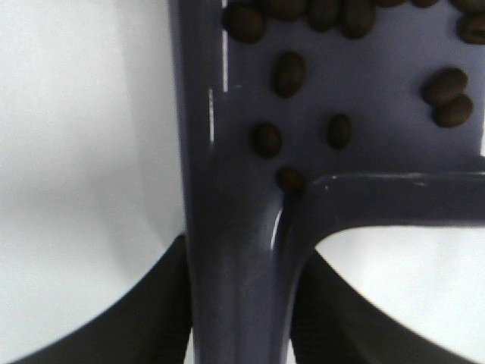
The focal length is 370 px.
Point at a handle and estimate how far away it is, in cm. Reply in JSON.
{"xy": [239, 265], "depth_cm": 12.7}
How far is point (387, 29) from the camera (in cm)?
9.9
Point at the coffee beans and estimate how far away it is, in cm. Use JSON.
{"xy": [289, 71], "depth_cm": 9.9}
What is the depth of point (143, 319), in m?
0.073
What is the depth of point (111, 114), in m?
0.112
